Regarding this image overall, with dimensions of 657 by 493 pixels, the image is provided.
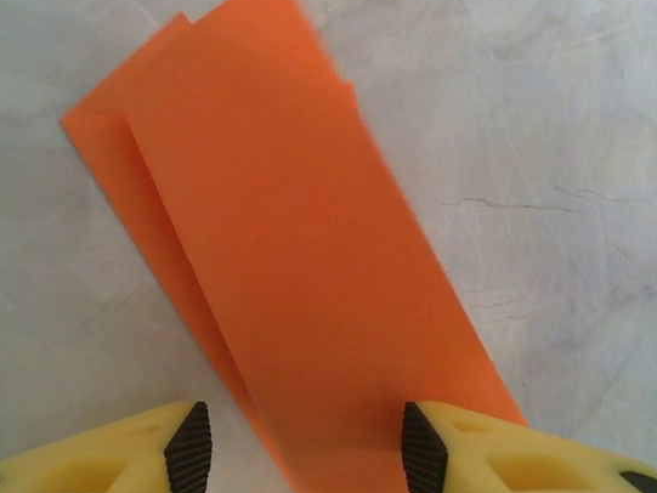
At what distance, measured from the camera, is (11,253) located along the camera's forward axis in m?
0.077

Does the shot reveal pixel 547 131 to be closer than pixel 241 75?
No

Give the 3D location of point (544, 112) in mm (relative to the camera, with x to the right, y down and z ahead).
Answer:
(71, -44, 159)

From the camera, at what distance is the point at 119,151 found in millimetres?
85

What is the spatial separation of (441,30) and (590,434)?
0.541ft

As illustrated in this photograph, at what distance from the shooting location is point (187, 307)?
0.095m

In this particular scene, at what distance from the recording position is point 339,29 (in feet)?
0.364

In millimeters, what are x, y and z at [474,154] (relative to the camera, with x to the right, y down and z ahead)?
(42, -27, 141)

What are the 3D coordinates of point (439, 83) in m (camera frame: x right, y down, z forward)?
(0.030, -0.044, 0.131)

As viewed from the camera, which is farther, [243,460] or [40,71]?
[243,460]

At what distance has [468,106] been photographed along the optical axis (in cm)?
13.8

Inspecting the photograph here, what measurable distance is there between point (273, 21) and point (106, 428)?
0.077 m

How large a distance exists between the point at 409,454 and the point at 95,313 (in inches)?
2.58

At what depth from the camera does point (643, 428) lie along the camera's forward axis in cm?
22.1

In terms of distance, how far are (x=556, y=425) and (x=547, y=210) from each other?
80mm

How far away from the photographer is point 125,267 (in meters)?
0.088

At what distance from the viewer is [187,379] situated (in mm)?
97

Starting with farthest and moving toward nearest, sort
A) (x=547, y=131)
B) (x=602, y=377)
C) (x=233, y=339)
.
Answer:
1. (x=602, y=377)
2. (x=547, y=131)
3. (x=233, y=339)

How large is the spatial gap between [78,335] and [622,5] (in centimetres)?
21.1

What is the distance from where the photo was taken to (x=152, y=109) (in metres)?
0.084

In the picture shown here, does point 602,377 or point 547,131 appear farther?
point 602,377

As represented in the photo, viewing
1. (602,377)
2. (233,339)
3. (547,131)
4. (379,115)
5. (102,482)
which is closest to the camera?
(102,482)

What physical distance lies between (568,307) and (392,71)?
112mm
